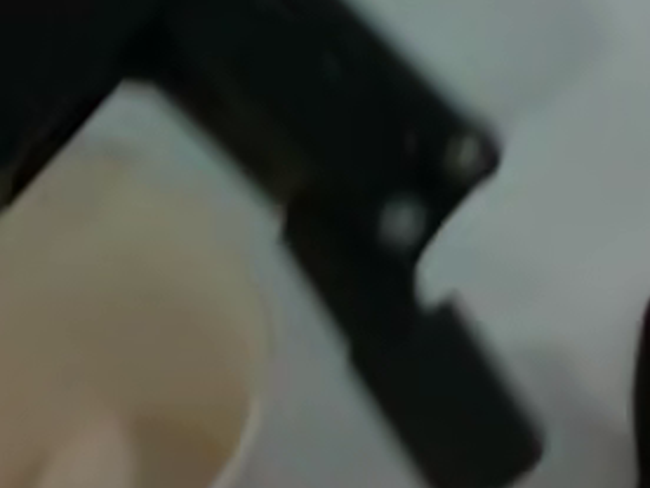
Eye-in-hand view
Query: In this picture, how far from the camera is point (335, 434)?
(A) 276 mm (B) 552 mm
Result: A
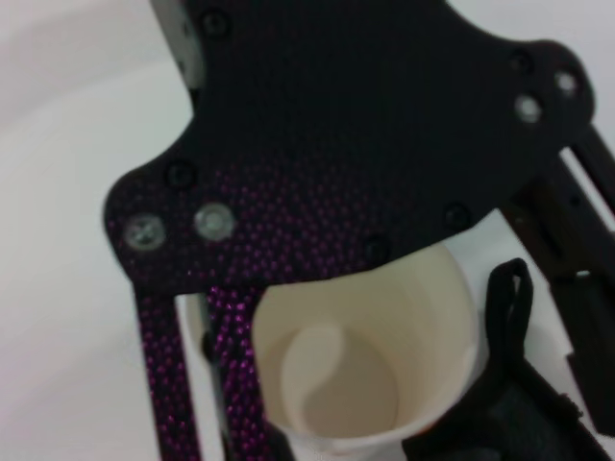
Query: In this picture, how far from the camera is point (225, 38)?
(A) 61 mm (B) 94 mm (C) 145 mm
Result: B
